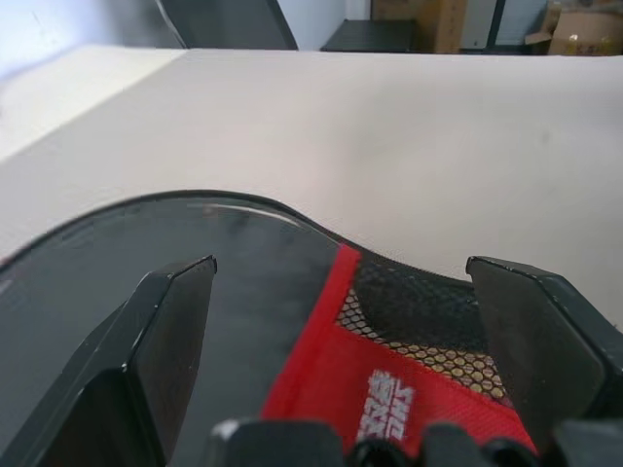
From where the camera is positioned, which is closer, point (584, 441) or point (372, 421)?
point (584, 441)

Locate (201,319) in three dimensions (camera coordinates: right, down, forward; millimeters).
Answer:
(-26, 20, 92)

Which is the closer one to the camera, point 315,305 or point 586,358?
point 586,358

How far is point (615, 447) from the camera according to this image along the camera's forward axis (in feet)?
0.159

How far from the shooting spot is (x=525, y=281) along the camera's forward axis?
0.078 m

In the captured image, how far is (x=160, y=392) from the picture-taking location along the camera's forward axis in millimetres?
65

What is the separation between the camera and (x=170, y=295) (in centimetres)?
7.3

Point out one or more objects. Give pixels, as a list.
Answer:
- mesh (442, 360)
- lid (253, 283)

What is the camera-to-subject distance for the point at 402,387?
13.4 cm

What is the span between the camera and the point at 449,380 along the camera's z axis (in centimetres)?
13.5

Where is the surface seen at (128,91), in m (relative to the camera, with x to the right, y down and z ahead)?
(-0.222, -0.178, 0.465)

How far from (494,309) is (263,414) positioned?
9.2 cm

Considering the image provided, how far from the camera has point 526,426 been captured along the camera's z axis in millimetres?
75

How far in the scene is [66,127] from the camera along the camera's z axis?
1.287 feet

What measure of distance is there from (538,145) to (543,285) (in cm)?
27.8

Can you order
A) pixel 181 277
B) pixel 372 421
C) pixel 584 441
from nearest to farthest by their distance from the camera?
pixel 584 441 → pixel 181 277 → pixel 372 421
